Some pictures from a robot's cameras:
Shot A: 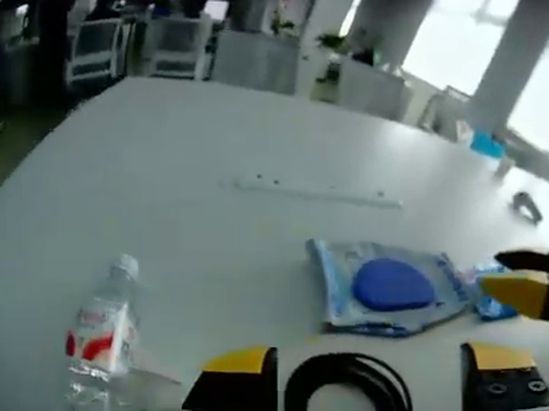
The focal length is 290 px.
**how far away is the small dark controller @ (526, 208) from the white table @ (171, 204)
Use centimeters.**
98.5 centimeters.

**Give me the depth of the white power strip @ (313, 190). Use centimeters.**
47.2 centimeters.

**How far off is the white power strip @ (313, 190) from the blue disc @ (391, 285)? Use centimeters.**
21.4 centimeters.

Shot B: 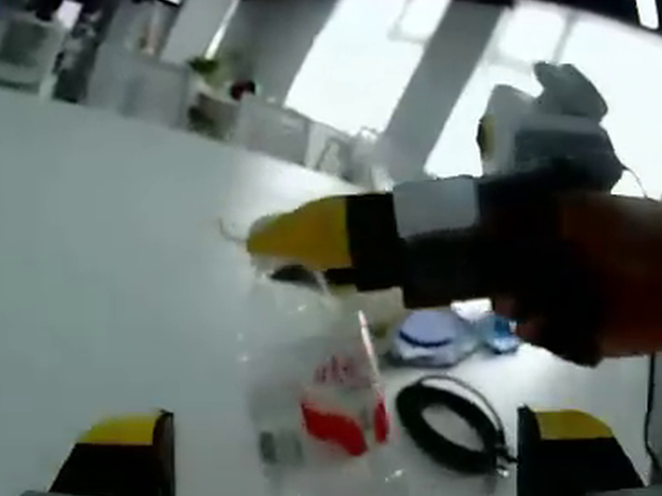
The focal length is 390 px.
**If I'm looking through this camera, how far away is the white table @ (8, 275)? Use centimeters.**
21.2 centimeters.

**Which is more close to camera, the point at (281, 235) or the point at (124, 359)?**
The point at (281, 235).

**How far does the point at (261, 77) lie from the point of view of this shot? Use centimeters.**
494.3 centimeters.

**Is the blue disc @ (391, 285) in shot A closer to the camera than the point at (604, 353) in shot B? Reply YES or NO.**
NO.

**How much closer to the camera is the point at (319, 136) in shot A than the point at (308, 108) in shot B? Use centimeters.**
352.2 centimeters.

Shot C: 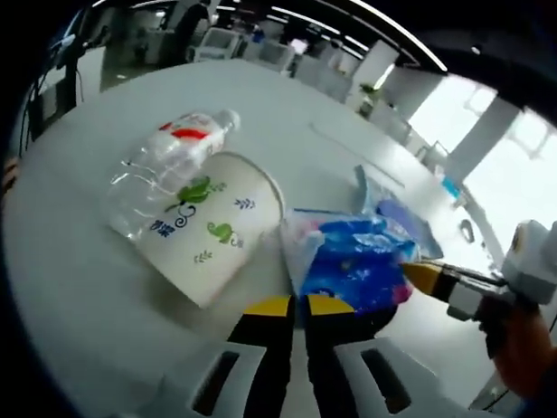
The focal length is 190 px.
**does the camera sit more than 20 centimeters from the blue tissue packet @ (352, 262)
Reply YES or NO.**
NO.

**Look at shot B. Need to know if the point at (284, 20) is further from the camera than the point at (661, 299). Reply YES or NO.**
YES.

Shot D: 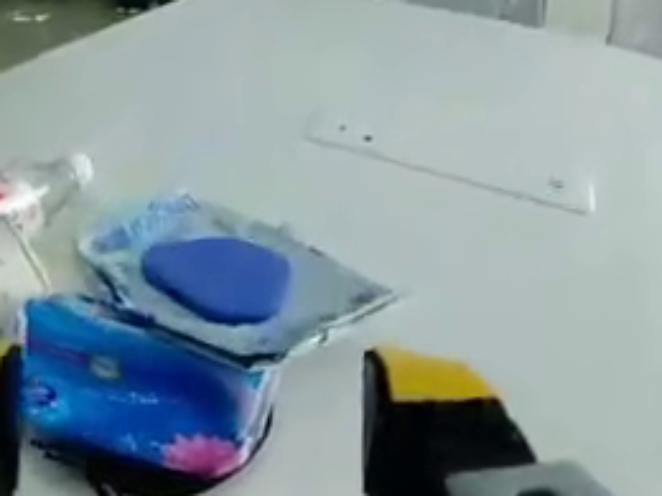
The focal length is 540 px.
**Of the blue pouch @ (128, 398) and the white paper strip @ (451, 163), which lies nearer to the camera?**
The blue pouch.

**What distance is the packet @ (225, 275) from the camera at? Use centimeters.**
31.4 centimeters.

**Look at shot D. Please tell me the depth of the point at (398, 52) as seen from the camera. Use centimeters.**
75.1 centimeters.

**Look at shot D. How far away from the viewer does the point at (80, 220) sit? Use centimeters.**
39.5 centimeters.

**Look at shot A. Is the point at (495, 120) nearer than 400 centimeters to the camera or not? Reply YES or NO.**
YES.

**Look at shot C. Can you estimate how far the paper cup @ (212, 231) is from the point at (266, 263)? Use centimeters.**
7.5 centimeters.

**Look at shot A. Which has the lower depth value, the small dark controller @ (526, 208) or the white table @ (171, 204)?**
The white table.

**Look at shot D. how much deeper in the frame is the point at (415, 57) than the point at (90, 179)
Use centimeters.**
30.0 centimeters.

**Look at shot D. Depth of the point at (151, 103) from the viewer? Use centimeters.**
56.9 centimeters.

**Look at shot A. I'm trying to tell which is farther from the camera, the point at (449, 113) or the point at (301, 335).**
The point at (449, 113).

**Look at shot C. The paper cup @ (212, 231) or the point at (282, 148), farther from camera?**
The point at (282, 148).

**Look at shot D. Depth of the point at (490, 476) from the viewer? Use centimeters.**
6.8 centimeters.

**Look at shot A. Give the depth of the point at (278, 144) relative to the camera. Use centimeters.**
59.3 centimeters.

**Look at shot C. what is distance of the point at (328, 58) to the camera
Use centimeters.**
183.6 centimeters.

